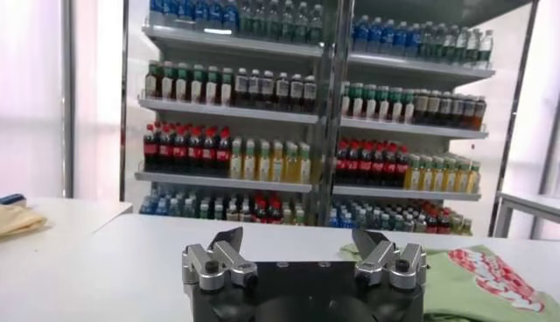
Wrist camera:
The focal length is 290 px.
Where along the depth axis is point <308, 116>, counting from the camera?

148.3 centimeters

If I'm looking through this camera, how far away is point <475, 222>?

179.7 centimeters

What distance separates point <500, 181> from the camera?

151.7 centimeters

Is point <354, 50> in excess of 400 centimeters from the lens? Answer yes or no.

no

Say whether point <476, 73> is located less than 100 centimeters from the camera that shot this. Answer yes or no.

no

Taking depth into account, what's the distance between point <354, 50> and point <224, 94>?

74.1 centimeters

